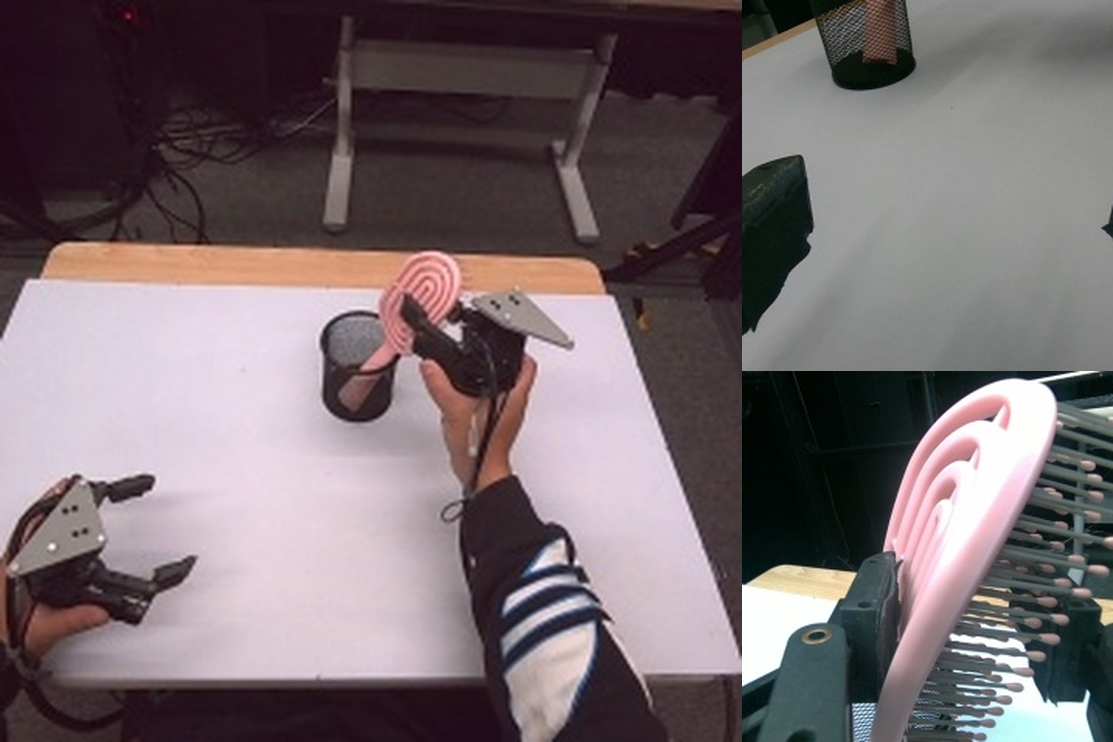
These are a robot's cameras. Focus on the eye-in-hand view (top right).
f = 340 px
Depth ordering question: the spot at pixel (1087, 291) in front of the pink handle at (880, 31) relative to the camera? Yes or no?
Yes
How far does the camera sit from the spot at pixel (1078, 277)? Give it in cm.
The depth is 15.1 centimeters.
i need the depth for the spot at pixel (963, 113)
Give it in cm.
It's 26.3 centimeters away.
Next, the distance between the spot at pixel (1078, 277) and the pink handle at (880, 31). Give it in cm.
Around 25.4 centimeters.
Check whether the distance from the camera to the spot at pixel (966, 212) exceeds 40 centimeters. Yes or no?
No
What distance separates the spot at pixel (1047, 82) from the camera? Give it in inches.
11.1 inches or so.
